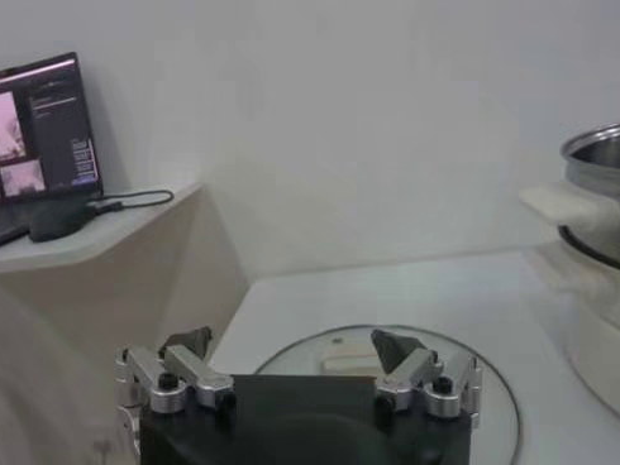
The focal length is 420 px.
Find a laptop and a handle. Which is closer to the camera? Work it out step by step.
Laptop: pixel (10, 118), depth ≈ 78.1 cm
Handle: pixel (563, 204), depth ≈ 31.3 cm
Comparison: 31.3 < 78.1
Closer: handle
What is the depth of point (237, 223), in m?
0.784
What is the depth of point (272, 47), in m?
0.676
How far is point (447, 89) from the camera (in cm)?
64.1
